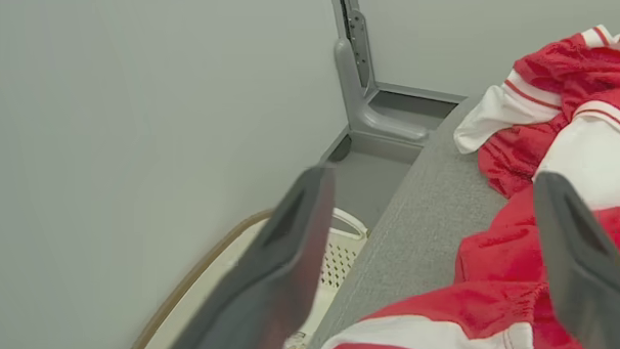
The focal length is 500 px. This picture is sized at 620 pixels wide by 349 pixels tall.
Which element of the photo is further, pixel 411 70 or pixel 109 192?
pixel 411 70

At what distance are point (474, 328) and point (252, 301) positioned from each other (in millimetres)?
213

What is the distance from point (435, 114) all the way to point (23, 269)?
0.72 metres

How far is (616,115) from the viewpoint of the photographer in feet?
1.05

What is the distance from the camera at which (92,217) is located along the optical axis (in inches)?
21.29

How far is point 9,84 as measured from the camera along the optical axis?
17.73 inches

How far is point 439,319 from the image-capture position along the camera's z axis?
0.893 feet

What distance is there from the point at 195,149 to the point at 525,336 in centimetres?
48.3

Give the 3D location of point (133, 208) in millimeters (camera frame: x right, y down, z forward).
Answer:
(-181, 35, 576)

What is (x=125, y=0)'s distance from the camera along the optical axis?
51.4 cm

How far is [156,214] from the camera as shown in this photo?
602 mm

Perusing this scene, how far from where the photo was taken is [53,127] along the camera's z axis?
489mm

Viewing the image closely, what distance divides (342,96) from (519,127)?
1.763 feet

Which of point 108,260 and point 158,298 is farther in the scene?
point 158,298

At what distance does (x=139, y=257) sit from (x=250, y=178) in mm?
183

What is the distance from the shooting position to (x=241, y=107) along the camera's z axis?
2.220 feet

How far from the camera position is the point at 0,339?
19.39 inches

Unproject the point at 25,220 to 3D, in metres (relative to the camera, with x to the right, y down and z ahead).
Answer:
(-0.242, 0.039, 0.487)

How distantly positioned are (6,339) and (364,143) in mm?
610

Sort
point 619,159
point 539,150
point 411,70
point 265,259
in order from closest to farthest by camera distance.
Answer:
point 265,259 → point 619,159 → point 539,150 → point 411,70

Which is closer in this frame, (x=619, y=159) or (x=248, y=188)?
(x=619, y=159)

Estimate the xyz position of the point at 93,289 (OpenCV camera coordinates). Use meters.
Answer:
(-0.213, 0.115, 0.559)

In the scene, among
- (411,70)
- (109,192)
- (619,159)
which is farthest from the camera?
(411,70)
